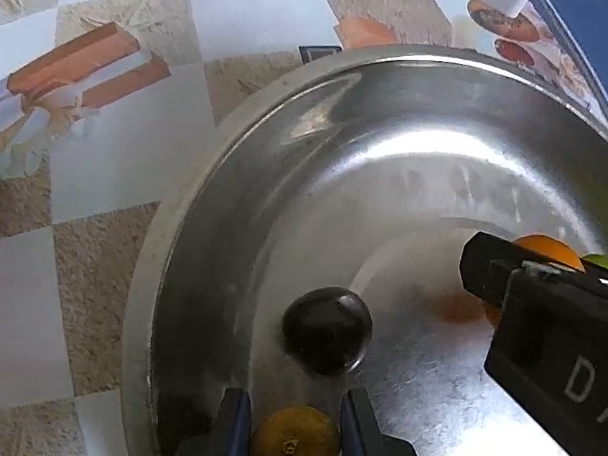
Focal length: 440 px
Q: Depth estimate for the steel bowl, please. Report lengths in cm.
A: 16.2
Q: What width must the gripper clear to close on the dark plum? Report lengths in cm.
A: 2.7
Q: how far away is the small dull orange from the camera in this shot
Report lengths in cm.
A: 11.2
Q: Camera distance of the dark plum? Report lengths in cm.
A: 12.7
